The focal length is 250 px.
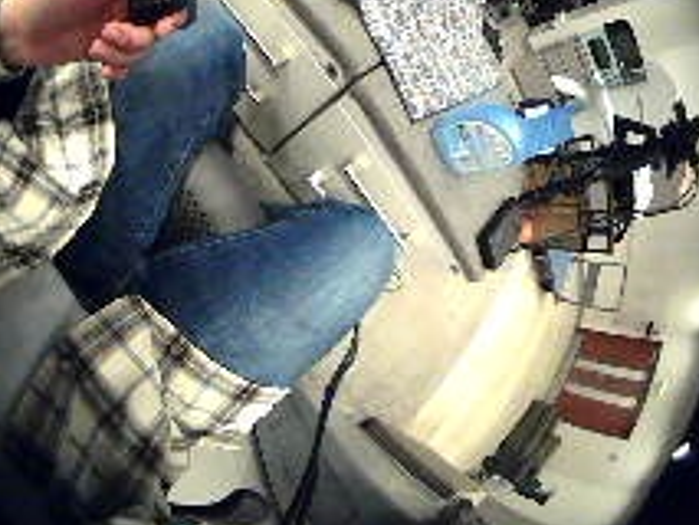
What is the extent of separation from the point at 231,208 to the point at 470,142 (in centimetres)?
32.8

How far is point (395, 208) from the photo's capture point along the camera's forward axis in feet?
1.356

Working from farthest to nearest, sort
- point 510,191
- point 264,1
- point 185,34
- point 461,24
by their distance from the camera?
point 510,191
point 461,24
point 264,1
point 185,34

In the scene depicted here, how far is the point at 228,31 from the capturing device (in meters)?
0.167

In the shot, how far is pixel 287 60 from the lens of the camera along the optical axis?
0.900 feet

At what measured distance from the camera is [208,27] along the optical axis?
5.89 inches

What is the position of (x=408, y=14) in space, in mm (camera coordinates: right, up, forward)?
(104, 356, 245)

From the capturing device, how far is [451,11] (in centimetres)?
28.2

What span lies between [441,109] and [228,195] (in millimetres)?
341

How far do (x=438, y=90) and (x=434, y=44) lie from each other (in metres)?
0.088

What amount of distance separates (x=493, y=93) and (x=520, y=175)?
19.0 centimetres

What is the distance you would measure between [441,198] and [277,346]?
0.958ft

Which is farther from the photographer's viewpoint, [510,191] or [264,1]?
[510,191]

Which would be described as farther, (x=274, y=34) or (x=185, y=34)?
(x=274, y=34)

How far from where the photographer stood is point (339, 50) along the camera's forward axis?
0.235 metres

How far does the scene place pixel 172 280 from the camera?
221 millimetres

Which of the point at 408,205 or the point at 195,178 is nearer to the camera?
the point at 195,178

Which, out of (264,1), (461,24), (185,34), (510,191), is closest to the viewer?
(185,34)

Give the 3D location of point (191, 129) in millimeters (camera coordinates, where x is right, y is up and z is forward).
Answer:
(-161, 130, 196)

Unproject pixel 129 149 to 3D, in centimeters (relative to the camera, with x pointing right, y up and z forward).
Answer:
(-19.3, 8.9, 14.9)

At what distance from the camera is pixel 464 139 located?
272mm

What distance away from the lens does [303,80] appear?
0.294m

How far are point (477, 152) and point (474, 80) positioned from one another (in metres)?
0.219
